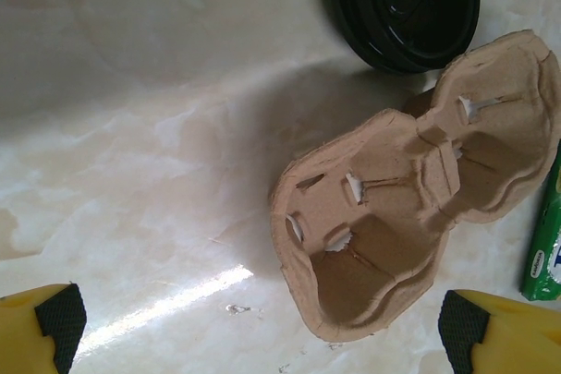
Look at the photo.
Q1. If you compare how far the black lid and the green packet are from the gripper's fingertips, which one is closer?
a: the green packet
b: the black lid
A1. b

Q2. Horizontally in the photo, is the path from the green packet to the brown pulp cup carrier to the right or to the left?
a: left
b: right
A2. a

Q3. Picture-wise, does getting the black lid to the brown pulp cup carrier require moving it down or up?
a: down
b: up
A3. a

